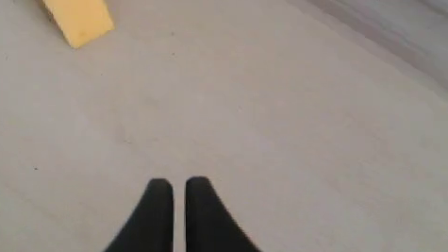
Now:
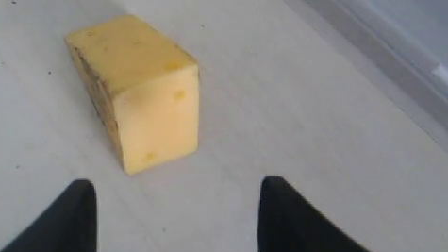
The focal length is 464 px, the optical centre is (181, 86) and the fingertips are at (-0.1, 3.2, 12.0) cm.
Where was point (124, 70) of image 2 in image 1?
out of view
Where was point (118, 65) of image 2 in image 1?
out of view
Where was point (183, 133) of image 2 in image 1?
[98, 16]
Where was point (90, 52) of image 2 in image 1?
out of view
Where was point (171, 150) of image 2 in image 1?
[95, 29]
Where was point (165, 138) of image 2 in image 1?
[88, 20]
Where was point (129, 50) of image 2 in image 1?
out of view
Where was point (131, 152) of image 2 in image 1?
[69, 32]
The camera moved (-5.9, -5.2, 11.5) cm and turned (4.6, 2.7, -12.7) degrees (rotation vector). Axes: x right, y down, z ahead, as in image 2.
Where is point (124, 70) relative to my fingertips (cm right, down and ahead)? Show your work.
In image 1: out of view, so can't triangulate
Depth ≈ 15.7 cm
Right of the camera = (x - centre x) * depth / focal length = (124 - 181) * 15.7 / 464 = -1.9 cm
Down from the camera = (y - centre y) * depth / focal length = (70 - 86) * 15.7 / 464 = -0.5 cm
From the fingertips = (right, down, depth) - fingertips = (-1.9, -0.5, 15.7) - (-0.1, 3.2, 12.0) = (-1.8, -3.7, 3.7) cm
Between the fingers? no
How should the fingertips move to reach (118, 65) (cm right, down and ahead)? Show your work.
In image 1: out of view, so can't triangulate
Depth ≈ 15.9 cm
Right of the camera = (x - centre x) * depth / focal length = (118 - 181) * 15.9 / 464 = -2.2 cm
Down from the camera = (y - centre y) * depth / focal length = (65 - 86) * 15.9 / 464 = -0.7 cm
From the fingertips = (right, down, depth) - fingertips = (-2.2, -0.7, 15.9) - (-0.1, 3.2, 12.0) = (-2.1, -3.9, 3.9) cm
Between the fingers? no
